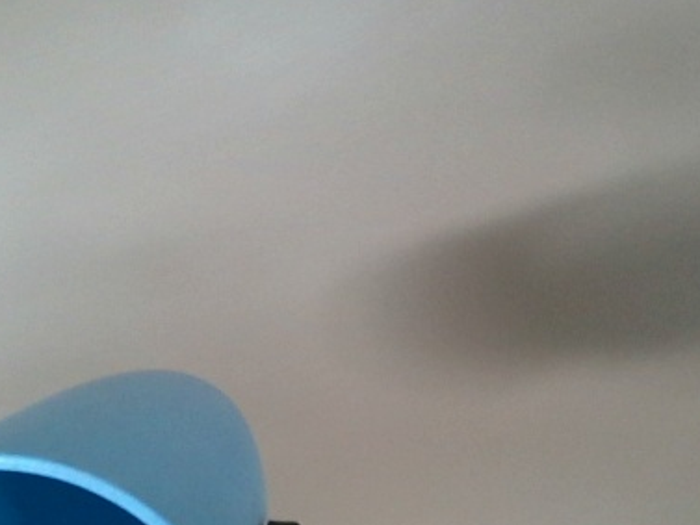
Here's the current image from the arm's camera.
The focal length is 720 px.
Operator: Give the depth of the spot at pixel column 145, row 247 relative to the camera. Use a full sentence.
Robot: From the viewpoint of this photo, the spot at pixel column 145, row 247 is 38.9 centimeters away.
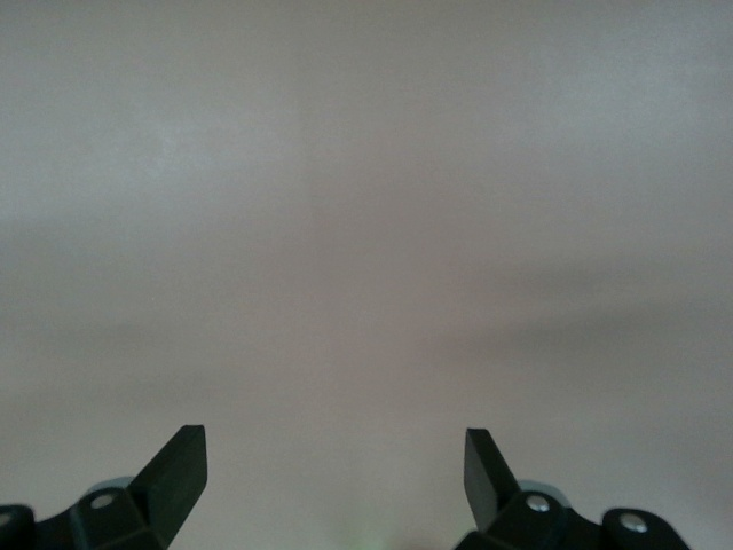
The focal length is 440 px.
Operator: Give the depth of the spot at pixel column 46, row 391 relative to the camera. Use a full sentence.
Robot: From the viewpoint of this photo, the spot at pixel column 46, row 391 is 60.3 centimeters away.
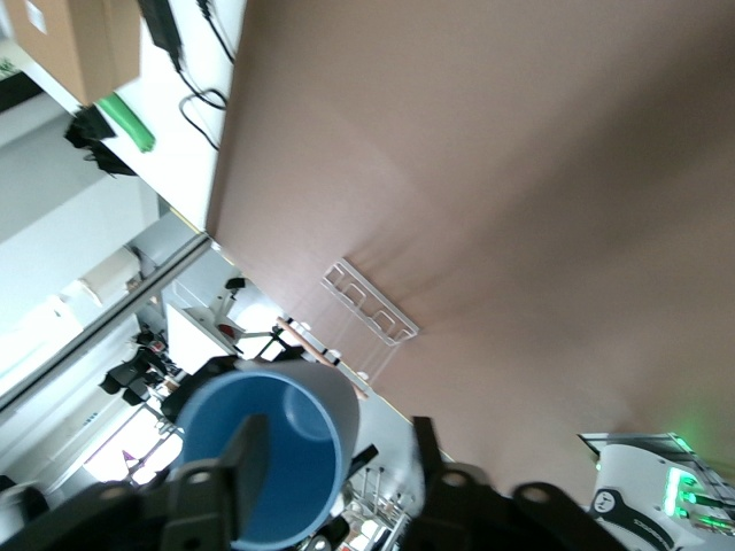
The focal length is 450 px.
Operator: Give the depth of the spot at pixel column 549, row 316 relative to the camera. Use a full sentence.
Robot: From the viewpoint of this photo, the spot at pixel column 549, row 316 is 69.0 centimeters away.
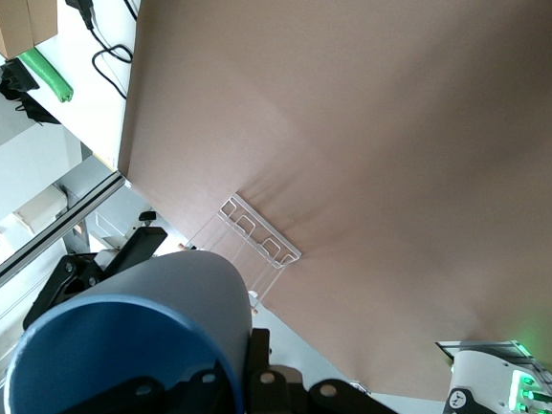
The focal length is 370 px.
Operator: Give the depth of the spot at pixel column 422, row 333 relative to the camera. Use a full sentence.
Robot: From the viewpoint of this photo, the spot at pixel column 422, row 333 is 85.4 centimeters away.
